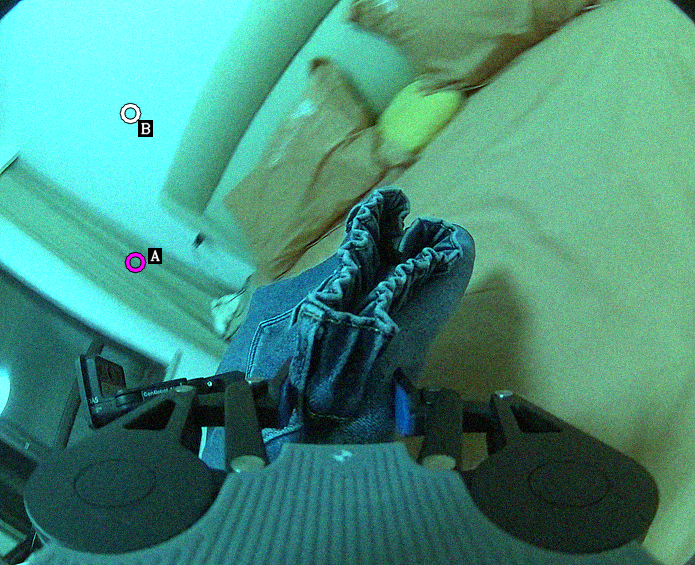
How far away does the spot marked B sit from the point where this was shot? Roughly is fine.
Estimated at 1.0 m.
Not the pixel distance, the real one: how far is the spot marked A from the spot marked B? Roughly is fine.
About 0.9 m.
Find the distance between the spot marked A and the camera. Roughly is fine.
Roughly 1.6 m.
